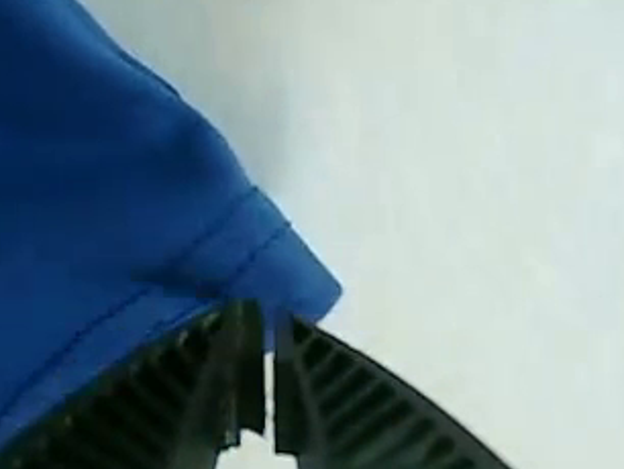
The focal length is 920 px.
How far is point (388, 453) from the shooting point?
0.333ft

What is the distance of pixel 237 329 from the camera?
0.418 ft

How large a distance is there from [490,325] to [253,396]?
66 mm

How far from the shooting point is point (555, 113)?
172 millimetres

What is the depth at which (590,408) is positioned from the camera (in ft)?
0.610

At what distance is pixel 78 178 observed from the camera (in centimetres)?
15.5

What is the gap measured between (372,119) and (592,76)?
0.043 meters

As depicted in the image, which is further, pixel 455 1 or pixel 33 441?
pixel 455 1

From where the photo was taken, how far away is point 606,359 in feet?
0.604

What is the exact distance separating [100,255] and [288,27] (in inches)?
2.04

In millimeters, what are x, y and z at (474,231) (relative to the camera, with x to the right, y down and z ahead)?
(31, -1, 174)

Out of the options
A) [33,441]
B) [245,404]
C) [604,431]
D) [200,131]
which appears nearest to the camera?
[33,441]

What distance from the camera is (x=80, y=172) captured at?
0.509 feet

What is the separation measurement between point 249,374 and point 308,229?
0.154 feet

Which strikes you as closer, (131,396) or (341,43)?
(131,396)

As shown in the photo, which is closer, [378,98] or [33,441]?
[33,441]

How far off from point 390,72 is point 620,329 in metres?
0.070

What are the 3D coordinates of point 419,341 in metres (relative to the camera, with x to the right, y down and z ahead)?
(0.021, 0.021, 0.177)

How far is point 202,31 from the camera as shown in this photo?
0.160m

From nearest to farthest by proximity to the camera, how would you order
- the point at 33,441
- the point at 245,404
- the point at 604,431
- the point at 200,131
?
1. the point at 33,441
2. the point at 245,404
3. the point at 200,131
4. the point at 604,431

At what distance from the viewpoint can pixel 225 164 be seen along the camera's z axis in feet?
0.512

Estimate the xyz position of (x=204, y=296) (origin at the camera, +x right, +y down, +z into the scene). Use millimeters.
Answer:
(-19, 11, 161)
